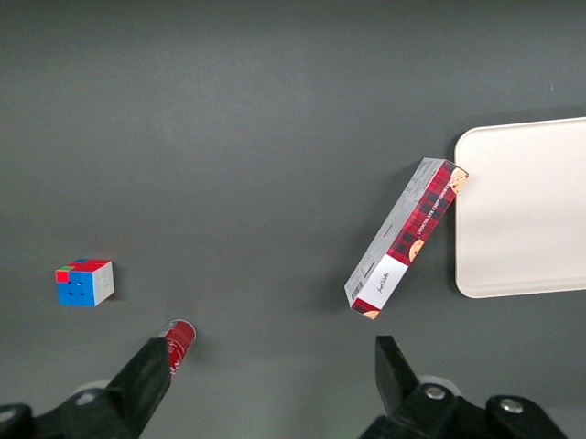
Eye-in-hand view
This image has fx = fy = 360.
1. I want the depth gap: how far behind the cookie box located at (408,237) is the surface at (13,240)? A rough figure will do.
roughly 10 centimeters
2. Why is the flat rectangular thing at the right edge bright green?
It isn't green; it's off-white.
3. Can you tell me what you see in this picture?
On a plain dark grey surface I see a puzzle cube, a red cylindrical container by my black gripper fingers, a long plaid-patterned cookie box and a pale tray at the right edge.
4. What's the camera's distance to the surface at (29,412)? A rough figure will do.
roughly 10 centimeters
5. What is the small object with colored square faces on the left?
It is a puzzle cube, like a Rubik's Cube.
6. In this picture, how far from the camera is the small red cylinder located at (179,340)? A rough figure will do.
roughly 54 centimeters
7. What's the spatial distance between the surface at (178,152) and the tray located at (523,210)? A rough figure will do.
roughly 54 centimeters
